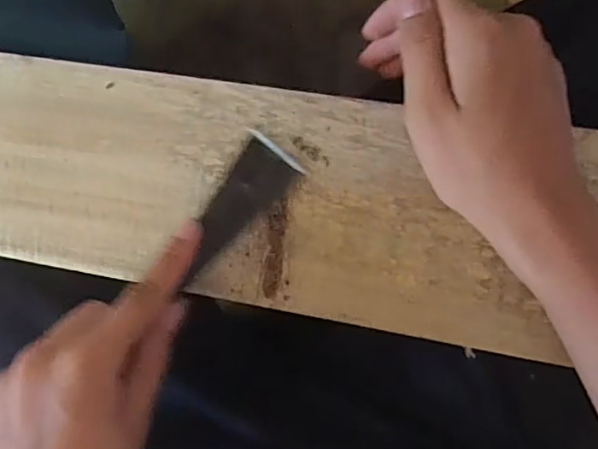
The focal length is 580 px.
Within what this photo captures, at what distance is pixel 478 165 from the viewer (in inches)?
10.16

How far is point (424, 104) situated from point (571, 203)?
0.079 m

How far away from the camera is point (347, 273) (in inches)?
12.42

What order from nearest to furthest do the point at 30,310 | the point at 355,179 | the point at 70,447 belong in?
the point at 70,447 < the point at 355,179 < the point at 30,310

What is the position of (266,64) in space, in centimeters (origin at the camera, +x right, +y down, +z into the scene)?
(-3.3, -15.9, 56.3)

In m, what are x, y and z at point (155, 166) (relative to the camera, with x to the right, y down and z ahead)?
(-0.083, -0.033, 0.322)

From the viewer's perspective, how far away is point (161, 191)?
0.324m

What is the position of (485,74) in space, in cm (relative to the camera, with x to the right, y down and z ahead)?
(7.9, -6.5, 25.1)

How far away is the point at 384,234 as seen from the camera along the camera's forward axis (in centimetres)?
31.1

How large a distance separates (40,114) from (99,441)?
0.191 metres

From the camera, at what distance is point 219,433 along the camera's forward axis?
340 mm

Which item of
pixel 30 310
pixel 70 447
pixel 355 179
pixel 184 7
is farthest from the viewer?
pixel 184 7

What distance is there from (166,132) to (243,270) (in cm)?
8.9

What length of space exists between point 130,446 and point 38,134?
185 mm

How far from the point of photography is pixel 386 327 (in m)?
0.313

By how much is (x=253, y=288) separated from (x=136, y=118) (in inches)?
4.62

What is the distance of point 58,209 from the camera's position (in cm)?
32.9

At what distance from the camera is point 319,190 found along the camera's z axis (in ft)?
1.030

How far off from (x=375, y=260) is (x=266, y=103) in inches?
4.09

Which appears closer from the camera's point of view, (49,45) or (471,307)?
(471,307)

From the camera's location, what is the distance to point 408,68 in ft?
0.876

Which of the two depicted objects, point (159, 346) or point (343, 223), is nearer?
point (159, 346)

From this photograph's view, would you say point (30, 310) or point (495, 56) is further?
point (30, 310)
